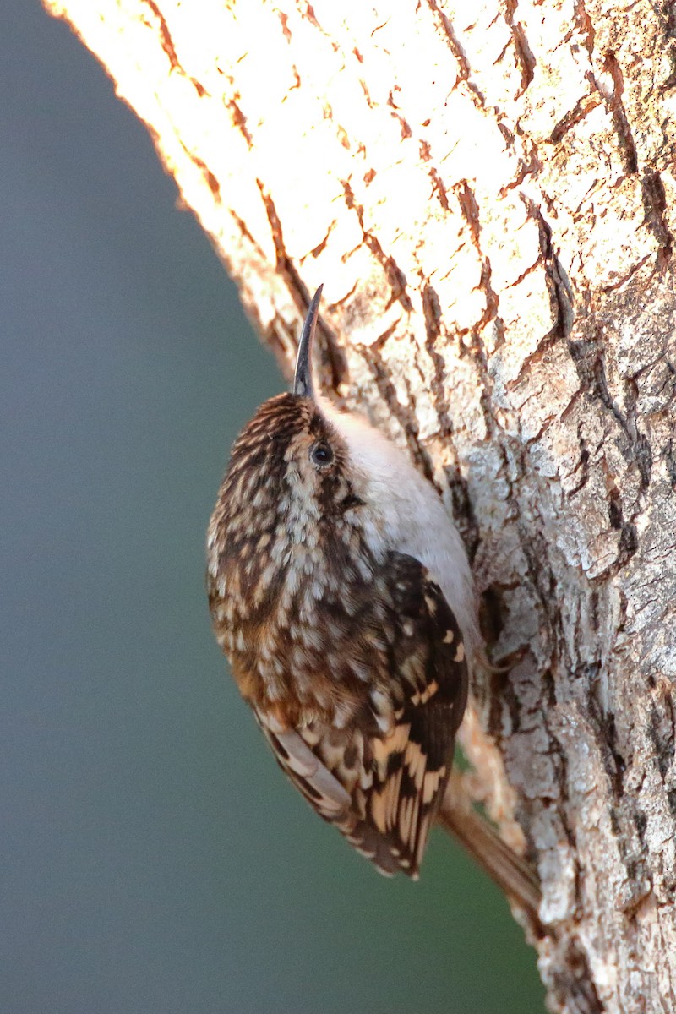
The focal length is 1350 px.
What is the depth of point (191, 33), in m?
0.182
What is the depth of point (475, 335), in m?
0.176
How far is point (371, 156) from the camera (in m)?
0.177
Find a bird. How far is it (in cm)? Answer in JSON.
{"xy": [345, 614], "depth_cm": 18.1}
